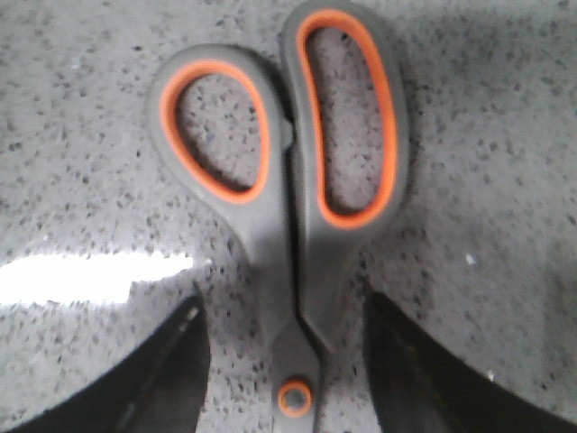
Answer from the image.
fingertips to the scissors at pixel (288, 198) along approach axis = 28 mm.
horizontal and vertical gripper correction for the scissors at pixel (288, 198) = Left by 1 mm and up by 26 mm.
